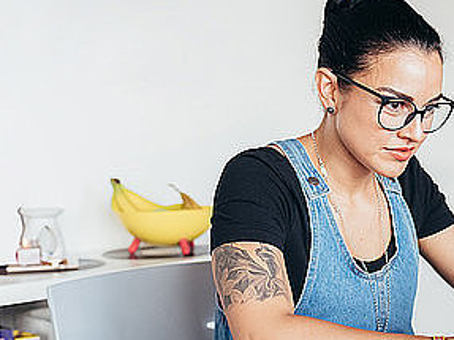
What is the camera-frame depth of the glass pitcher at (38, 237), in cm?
221.3
